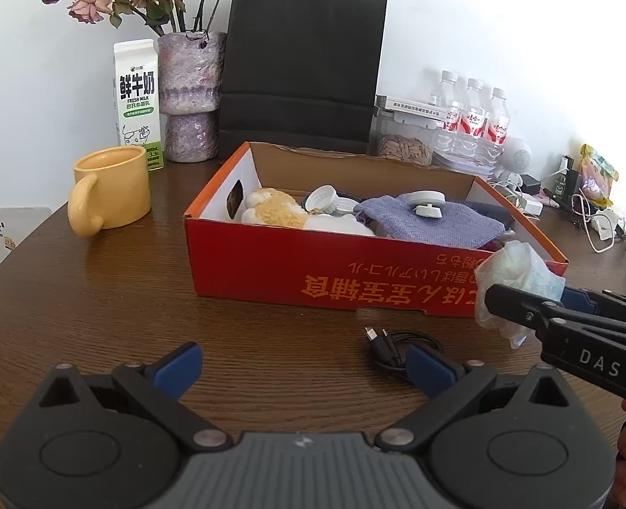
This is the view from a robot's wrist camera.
Operator: Give me the range from the camera to pixel (484, 87).
Robot: 53.6 centimetres
Operator: Give me the range from the camera to pixel (260, 242).
Robot: 21.0 centimetres
Operator: Give me the range from the camera to pixel (455, 18).
Robot: 47.1 centimetres
Operator: Give me the range from the camera to pixel (234, 165).
Robot: 32.3 centimetres
Operator: Give me the range from the camera to pixel (108, 293).
Robot: 23.2 centimetres
Operator: Give me the range from the camera to pixel (223, 113).
Robot: 48.7 centimetres
